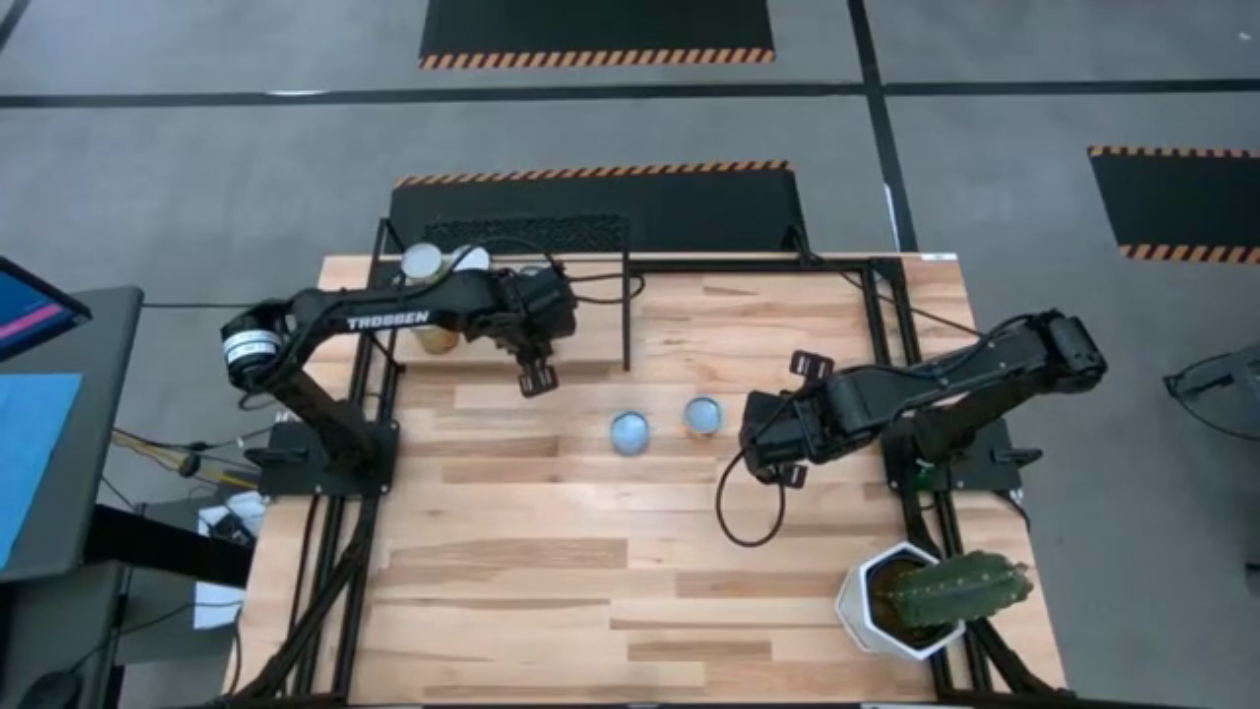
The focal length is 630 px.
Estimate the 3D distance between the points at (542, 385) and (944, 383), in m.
0.525
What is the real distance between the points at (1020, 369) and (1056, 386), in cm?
6.2
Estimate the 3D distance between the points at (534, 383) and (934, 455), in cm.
58.4
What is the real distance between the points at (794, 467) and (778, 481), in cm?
2.8
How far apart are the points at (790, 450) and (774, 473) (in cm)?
12.6
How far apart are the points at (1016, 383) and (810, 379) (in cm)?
23.8
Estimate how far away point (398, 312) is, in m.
0.718
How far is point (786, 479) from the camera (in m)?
0.833
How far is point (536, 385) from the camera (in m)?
0.916
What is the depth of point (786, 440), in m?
0.706
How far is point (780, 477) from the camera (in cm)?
83.2
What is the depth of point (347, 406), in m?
0.911
